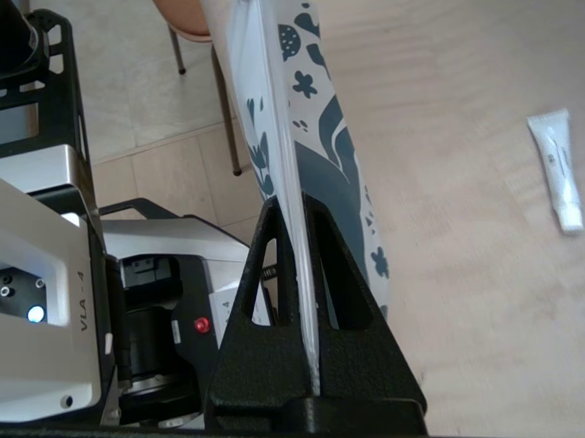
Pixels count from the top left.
The range from the camera to pixel (387,66) is 264 millimetres.
The camera sees pixel (442,409) at a depth of 194 millimetres.
For pixel (490,253) versus pixel (39,185), closer to the camera is pixel (490,253).
The estimated depth of pixel (122,150) from the camera is 1169 millimetres.
Pixel (516,122) appears at a camera distance of 246 millimetres.
Pixel (490,253) and pixel (122,150) are 1154 millimetres apart.
From where the picture was taken, pixel (328,26) is about 281 millimetres away.
